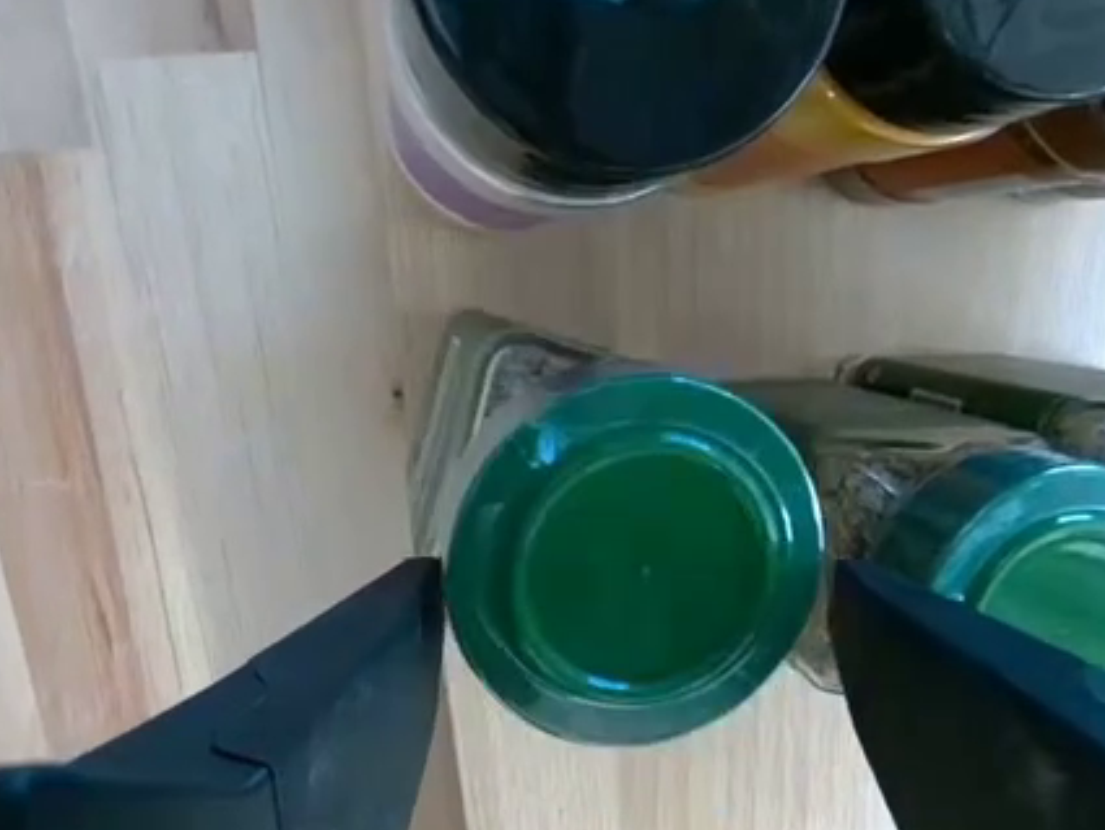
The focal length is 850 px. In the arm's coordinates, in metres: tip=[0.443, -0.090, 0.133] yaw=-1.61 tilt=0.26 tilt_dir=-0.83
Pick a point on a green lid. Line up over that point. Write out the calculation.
Green lid: pixel (630, 589)
Spot straight below the gripper: (644, 589)
Gap right in the picture ≈ -0.005 m
Gap up in the picture ≈ 0.004 m
Picture right, in the arm's axes = (cos(yaw), sin(yaw)) = (cos(-1.61), sin(-1.61)) = (-0.039, -0.999)
Picture up, in the arm's axes = (-sin(yaw), cos(yaw)) = (0.999, -0.039)
Move = gap right × picture right + gap up × picture up = -0.005 × (-0.039, -0.999) + 0.004 × (0.999, -0.039) = (0.004, 0.005) m
New position = tip + move = (0.443, -0.090) + (0.004, 0.005) = (0.447, -0.085) m
Distance to move = √(0.004² + 0.005²) = 0.006 m
Lined up already (within 0.02 m)? 0.006 < 0.02, so yes
